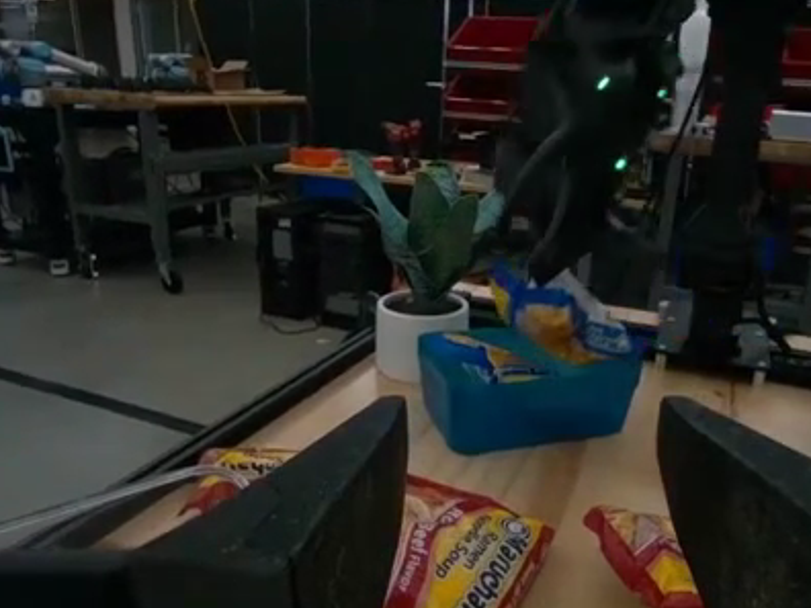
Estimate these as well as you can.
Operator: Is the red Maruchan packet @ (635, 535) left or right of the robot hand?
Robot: right
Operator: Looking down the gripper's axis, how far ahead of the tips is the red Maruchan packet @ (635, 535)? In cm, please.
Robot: roughly 23.7 centimetres
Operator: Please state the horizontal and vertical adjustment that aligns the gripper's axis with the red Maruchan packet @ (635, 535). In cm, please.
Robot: right: 8.1 centimetres / down: 20.6 centimetres
